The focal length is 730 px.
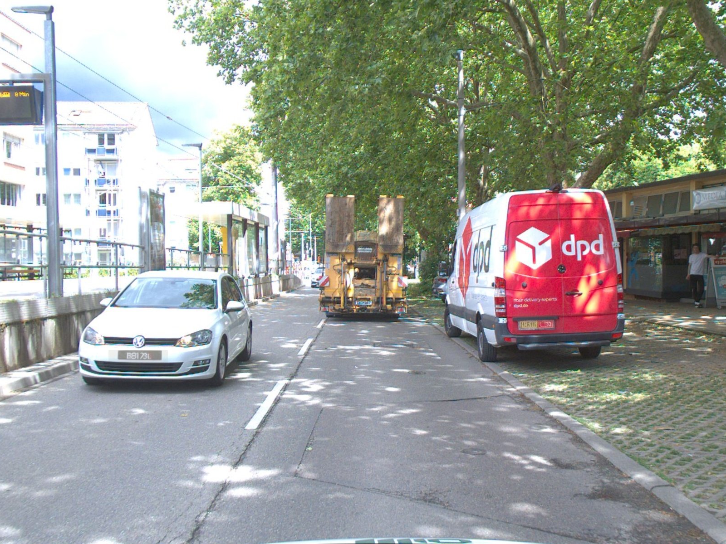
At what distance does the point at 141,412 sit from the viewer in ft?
25.7

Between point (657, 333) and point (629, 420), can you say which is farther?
point (657, 333)

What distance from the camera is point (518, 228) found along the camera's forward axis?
10773 millimetres

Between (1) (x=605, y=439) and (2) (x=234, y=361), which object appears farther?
(2) (x=234, y=361)

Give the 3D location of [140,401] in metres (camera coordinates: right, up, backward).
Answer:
(-2.52, -1.41, -8.38)

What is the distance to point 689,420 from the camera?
712 cm

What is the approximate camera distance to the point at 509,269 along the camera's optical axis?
1077cm

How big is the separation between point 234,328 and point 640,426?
561 centimetres

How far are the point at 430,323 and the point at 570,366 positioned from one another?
9973 mm

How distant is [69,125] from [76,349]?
6534cm

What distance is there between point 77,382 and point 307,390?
307cm

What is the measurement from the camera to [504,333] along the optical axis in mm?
10704

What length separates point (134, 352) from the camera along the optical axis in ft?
30.7

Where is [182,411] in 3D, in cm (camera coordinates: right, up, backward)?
(-194, -143, -792)

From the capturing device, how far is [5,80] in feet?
36.5

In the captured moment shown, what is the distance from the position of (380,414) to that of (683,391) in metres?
3.62

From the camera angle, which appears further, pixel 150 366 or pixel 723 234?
pixel 723 234

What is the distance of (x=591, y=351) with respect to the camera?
12.0 meters

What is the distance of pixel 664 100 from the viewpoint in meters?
21.5

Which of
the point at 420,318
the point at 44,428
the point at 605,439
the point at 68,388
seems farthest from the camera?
the point at 420,318

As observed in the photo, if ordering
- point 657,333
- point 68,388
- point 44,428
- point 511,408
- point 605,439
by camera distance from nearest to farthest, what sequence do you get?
point 605,439, point 44,428, point 511,408, point 68,388, point 657,333

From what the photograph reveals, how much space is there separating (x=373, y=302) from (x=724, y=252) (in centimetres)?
1252

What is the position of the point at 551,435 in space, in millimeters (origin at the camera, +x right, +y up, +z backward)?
(1769, -1466, -6854)
